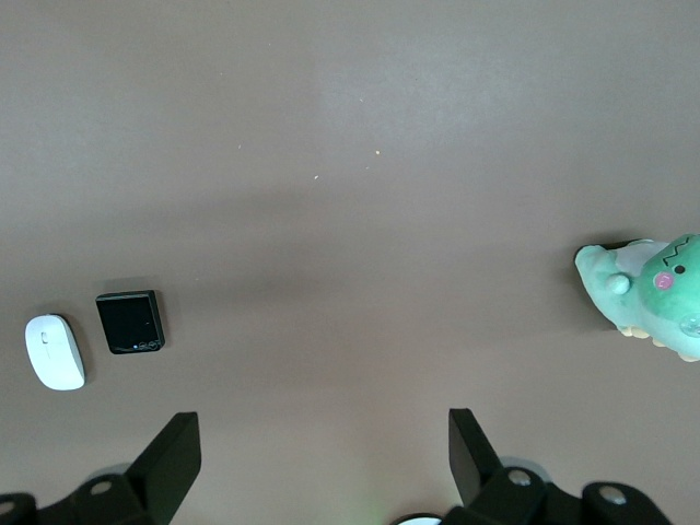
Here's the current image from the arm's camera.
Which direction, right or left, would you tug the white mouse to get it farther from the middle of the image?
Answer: left
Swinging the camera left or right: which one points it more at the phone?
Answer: left
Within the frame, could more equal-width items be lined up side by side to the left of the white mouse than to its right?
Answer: no
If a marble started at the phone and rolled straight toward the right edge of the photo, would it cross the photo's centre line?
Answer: yes
